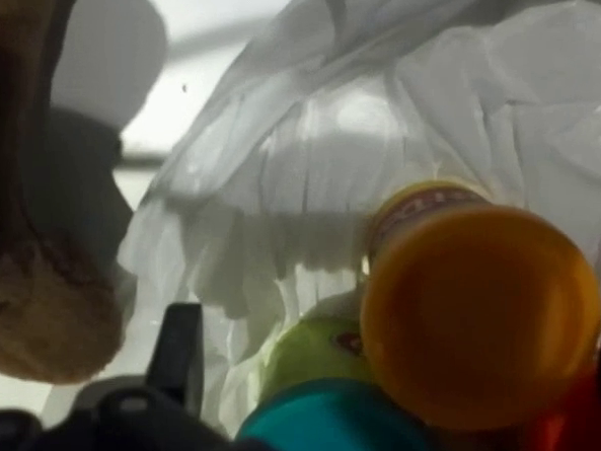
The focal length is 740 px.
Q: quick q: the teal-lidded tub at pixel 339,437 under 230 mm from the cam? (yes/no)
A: Yes
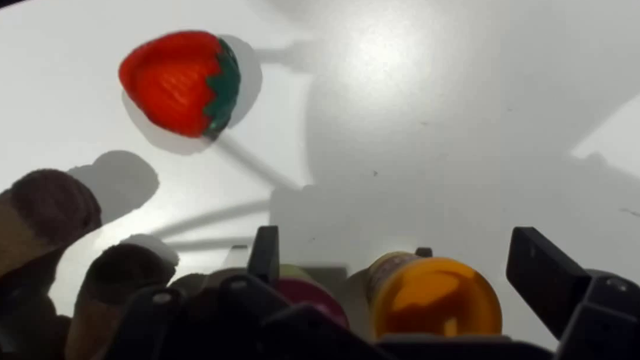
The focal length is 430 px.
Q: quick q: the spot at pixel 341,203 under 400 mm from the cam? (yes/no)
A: Yes
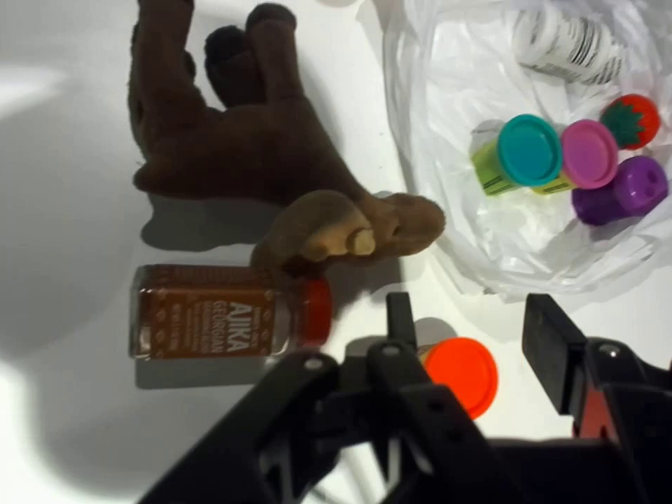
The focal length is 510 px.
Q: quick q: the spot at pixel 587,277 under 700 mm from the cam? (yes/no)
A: Yes
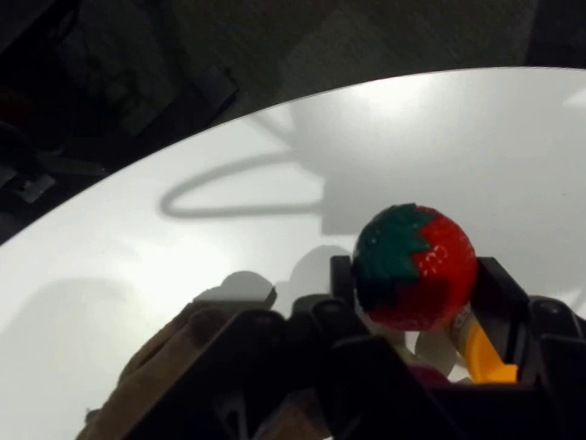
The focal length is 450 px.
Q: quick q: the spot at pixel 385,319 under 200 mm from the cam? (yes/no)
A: Yes
